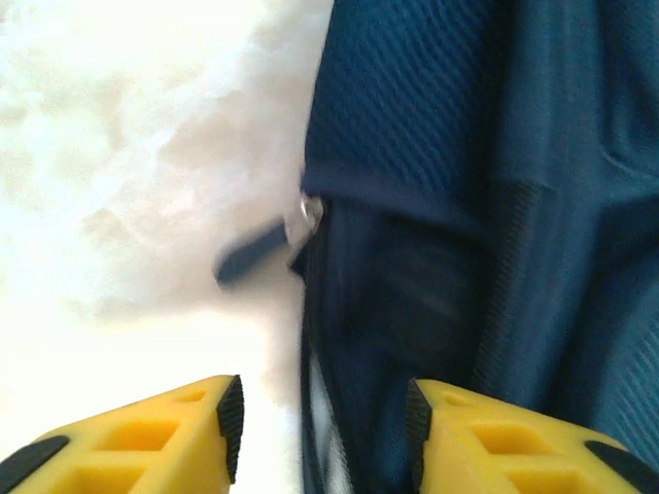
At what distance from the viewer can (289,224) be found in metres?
0.135

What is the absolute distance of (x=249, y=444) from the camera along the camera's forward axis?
0.431 feet

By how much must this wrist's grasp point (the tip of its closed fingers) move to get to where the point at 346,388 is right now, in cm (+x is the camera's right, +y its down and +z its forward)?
(0.5, 0.1, 1.0)

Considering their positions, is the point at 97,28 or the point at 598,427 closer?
the point at 598,427

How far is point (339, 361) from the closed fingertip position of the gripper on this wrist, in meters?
0.013

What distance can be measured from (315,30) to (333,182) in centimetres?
6.7

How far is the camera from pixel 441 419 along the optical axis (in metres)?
0.072

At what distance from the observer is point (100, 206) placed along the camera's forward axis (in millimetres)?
129

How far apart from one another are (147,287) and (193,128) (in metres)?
0.054

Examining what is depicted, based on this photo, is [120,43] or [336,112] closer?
[336,112]

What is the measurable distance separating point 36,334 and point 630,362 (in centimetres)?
16.3

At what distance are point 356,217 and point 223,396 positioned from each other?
0.053 m

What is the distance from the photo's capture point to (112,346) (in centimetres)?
12.9

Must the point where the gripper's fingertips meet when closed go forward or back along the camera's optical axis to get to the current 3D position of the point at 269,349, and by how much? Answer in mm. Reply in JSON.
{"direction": "forward", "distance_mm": 39}

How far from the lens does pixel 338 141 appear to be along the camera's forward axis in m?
0.101

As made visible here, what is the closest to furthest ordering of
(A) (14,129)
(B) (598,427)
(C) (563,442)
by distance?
(C) (563,442) → (B) (598,427) → (A) (14,129)

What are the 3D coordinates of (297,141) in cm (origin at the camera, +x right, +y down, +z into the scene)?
(-0.9, -3.6, 13.5)

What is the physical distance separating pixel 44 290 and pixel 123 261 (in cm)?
2.6

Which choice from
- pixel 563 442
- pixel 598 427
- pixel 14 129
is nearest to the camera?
pixel 563 442

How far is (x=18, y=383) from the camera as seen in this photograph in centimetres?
12.5

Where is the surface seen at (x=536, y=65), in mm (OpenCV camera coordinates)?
(48, -42, 91)

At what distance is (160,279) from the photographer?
5.14 inches

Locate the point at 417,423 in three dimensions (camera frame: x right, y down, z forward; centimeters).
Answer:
(2.0, 3.7, 8.6)

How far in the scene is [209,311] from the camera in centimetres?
13.1

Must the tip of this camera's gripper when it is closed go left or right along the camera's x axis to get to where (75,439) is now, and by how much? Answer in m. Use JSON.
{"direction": "left", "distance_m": 0.039}

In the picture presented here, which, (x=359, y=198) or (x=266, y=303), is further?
(x=266, y=303)
